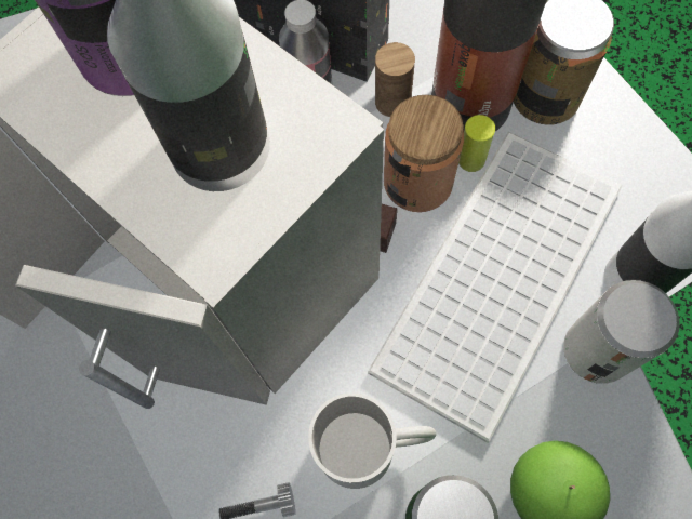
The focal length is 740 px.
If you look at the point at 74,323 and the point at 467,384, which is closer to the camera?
the point at 74,323

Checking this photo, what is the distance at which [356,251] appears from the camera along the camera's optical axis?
2.023 ft

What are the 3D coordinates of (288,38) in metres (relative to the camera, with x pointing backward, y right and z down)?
(-0.740, -0.058, -0.222)

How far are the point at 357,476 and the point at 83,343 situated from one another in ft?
1.002

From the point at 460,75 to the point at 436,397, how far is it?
12.10 inches

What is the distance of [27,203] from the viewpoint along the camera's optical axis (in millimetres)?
635

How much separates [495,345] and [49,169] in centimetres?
43.8

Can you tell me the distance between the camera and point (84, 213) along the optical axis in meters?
0.710

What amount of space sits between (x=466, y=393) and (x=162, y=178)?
1.216 feet

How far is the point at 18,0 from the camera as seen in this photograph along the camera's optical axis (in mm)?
1829

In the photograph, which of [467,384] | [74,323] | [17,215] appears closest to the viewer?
[74,323]

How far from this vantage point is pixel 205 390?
0.720 meters

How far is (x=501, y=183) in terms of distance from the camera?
0.771m

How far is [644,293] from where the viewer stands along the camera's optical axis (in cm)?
61.7

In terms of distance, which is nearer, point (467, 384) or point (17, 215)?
point (17, 215)

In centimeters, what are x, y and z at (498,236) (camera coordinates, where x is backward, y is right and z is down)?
(-75.4, 15.5, -2.4)

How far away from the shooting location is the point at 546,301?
0.726 meters

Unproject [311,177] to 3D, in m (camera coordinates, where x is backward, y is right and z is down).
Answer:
(-0.465, -0.021, -0.051)

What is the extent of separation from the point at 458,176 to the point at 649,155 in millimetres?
203

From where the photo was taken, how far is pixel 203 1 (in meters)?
0.339

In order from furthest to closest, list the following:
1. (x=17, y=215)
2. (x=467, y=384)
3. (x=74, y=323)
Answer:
(x=467, y=384), (x=17, y=215), (x=74, y=323)

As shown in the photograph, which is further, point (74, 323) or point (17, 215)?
point (17, 215)

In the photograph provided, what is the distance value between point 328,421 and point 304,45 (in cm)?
36.9
